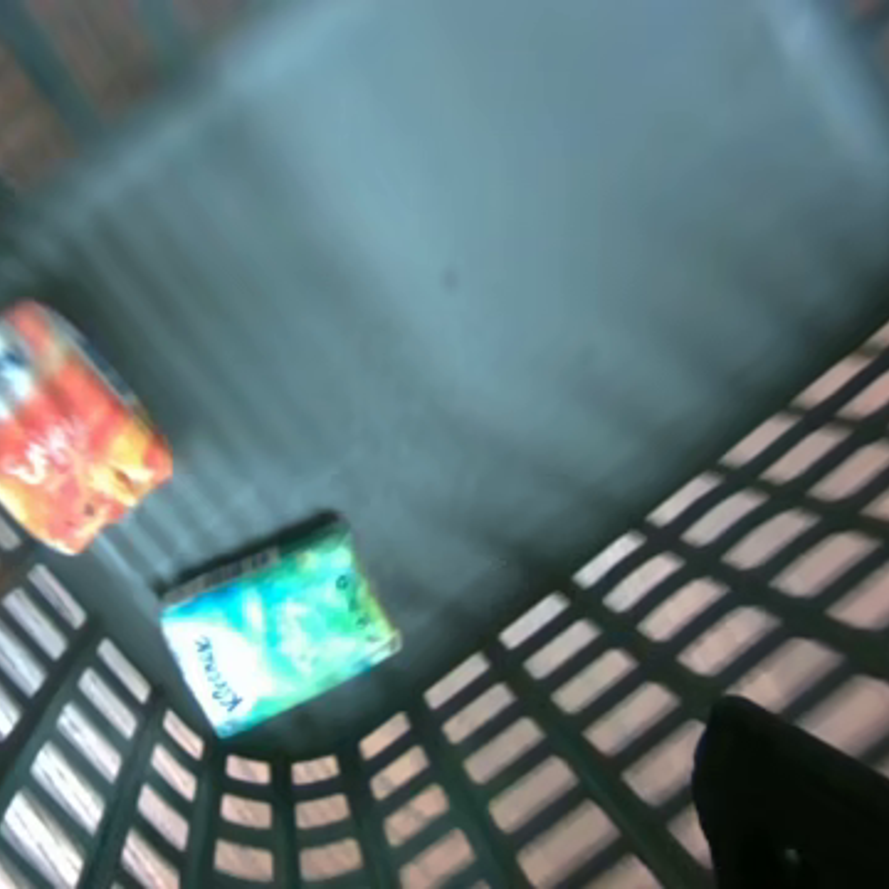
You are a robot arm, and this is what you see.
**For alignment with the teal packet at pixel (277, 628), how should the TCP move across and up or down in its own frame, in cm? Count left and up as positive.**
[+2.0, -11.1]

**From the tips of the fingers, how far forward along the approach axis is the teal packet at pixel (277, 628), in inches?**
6.2

